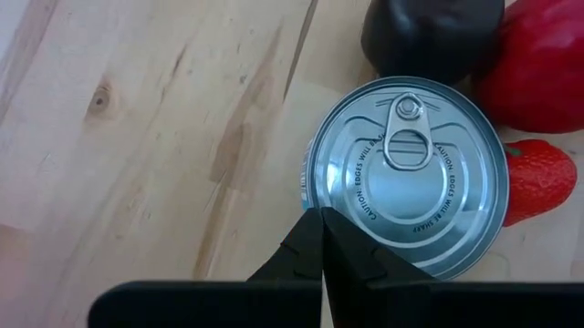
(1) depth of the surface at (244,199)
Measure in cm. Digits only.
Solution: 14.3
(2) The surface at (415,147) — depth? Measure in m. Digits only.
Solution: 0.118
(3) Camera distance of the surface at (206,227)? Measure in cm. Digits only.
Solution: 14.0
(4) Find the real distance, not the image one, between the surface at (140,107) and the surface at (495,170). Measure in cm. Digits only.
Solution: 16.0
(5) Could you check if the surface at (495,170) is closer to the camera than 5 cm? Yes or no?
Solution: No
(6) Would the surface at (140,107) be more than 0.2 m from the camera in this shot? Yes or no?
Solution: No
